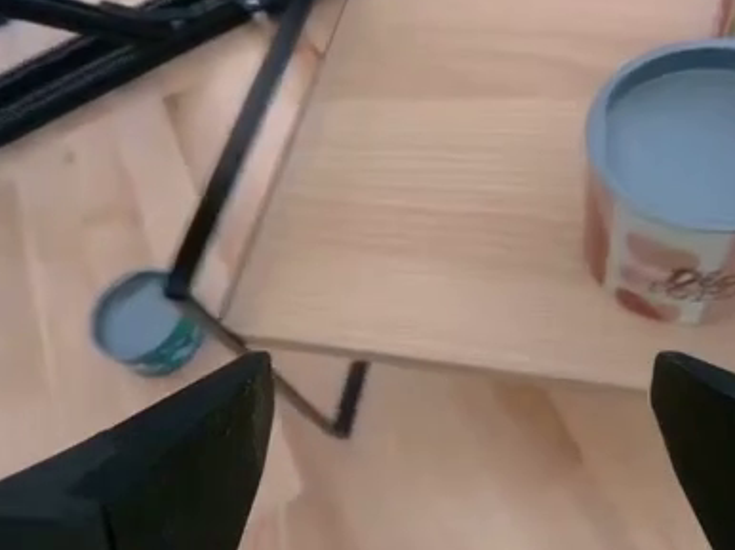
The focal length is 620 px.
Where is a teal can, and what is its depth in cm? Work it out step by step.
Location: (145, 333)
Edge pixels: (113, 284), (171, 371)
Size in the image = √((171 − 113)² + (371 − 284)²) = 105 px
Real size ≈ 7.0 cm
Depth = focal length × real size / size in the image = 620 × 7.0 / 105 = 41.3 cm
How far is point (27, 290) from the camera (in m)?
0.46
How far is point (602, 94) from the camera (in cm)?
17.3
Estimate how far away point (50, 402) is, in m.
0.40
